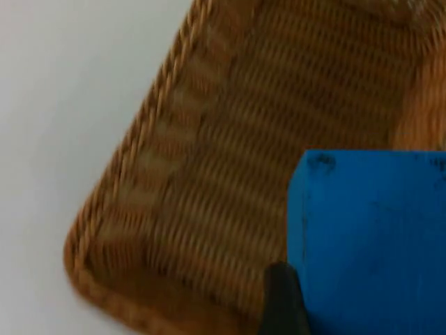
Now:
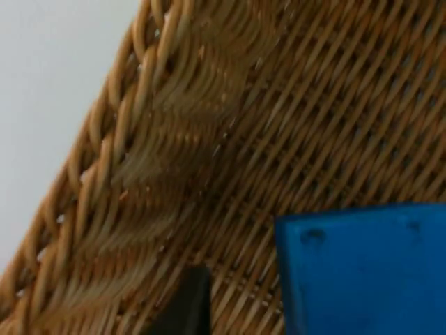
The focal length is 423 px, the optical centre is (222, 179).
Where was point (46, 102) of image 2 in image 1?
[129, 78]
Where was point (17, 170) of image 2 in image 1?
[114, 113]
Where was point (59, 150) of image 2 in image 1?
[135, 102]
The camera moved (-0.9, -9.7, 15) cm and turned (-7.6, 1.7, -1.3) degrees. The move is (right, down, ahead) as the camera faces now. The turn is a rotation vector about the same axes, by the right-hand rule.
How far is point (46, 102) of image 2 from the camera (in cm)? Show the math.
Match in image 1: (129, 78)
Lens distortion: small
Corrected for the turn = (129, 78) rotated by (7.6, -1.7, 1.3) degrees = (115, 13)
Disparity in y = 13 - 102 = -89 px
Pixels from centre = 13 - 179 = -166 px
Depth = (focal length * move down - pixels from centre * move ahead) / disparity = (423 * (-9.7) - (-166) * 15) / (-89) = (-4103.1 - (-2490)) / (-89) = -1613.1 / (-89) = 18.1 cm
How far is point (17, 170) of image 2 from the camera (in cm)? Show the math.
Match in image 1: (114, 113)
Lens distortion: small
Corrected for the turn = (114, 113) rotated by (7.6, -1.7, 1.3) degrees = (99, 50)
Disparity in y = 50 - 170 = -120 px
Pixels from centre = 50 - 179 = -129 px
Depth = (focal length * move down - pixels from centre * move ahead) / disparity = (423 * (-9.7) - (-129) * 15) / (-120) = (-4103.1 - (-1935)) / (-120) = -2168.1 / (-120) = 18.1 cm
